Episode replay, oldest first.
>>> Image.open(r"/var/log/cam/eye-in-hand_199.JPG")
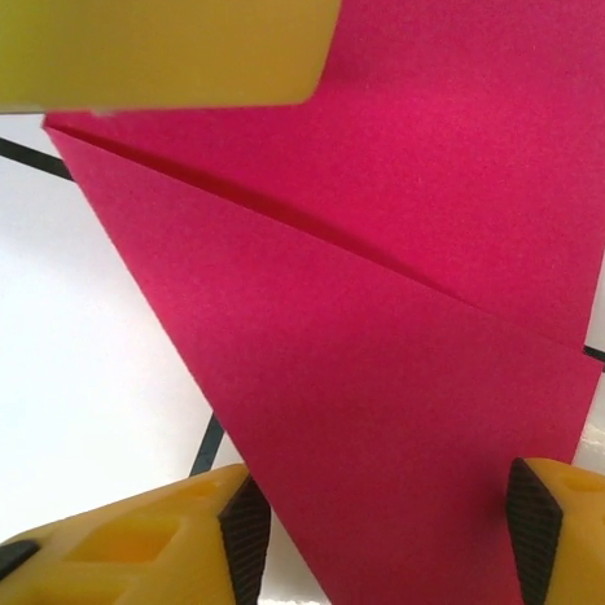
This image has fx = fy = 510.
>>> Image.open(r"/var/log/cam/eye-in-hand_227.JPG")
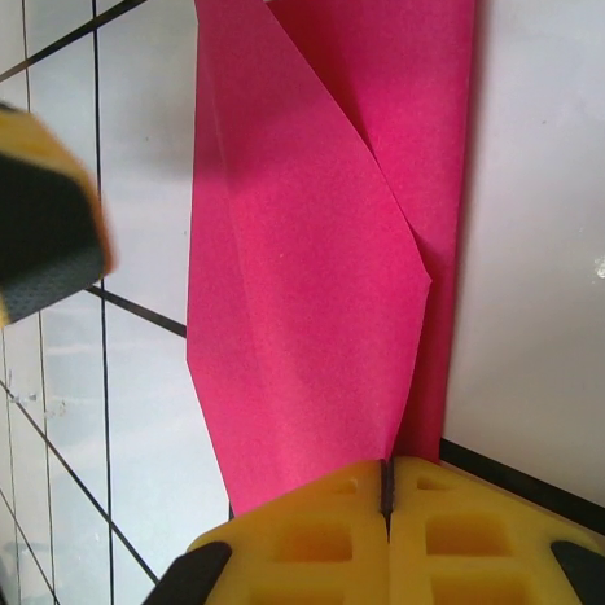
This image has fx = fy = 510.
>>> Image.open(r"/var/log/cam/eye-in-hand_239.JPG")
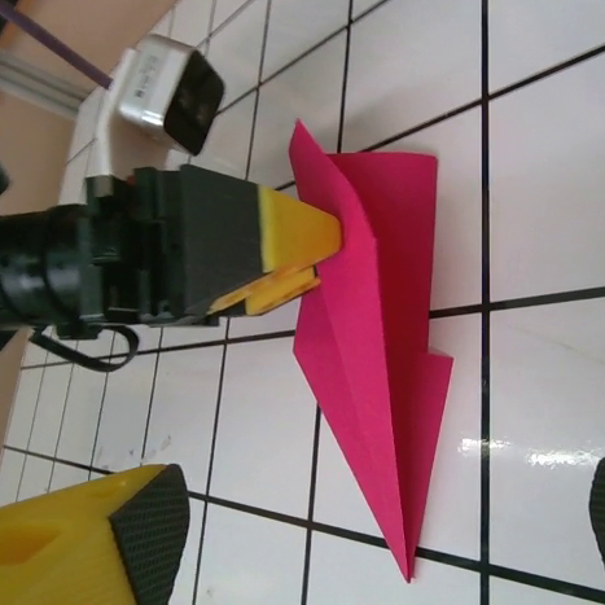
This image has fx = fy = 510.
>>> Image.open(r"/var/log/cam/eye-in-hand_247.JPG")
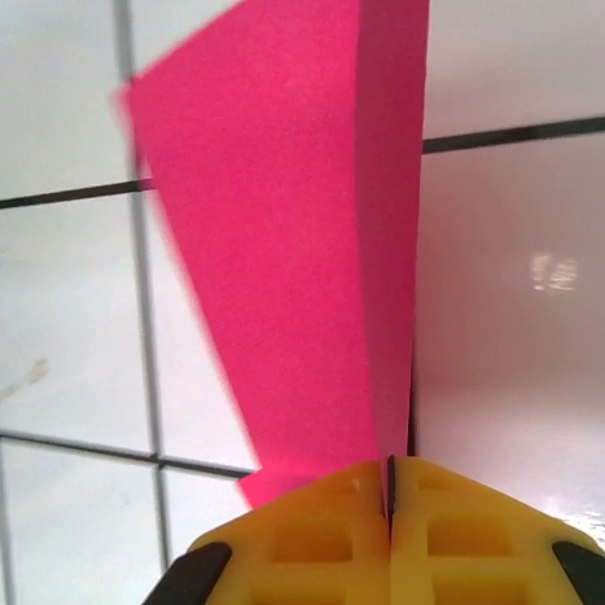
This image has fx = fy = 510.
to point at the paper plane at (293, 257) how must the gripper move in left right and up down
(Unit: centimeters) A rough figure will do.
Left: 2 cm and up: 3 cm
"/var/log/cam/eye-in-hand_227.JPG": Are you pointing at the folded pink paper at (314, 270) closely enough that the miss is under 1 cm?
No
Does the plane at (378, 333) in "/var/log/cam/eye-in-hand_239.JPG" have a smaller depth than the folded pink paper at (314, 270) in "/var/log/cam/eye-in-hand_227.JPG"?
No
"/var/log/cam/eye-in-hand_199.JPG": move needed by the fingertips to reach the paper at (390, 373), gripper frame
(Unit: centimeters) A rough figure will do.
Right: 0 cm, up: 1 cm and forward: 2 cm
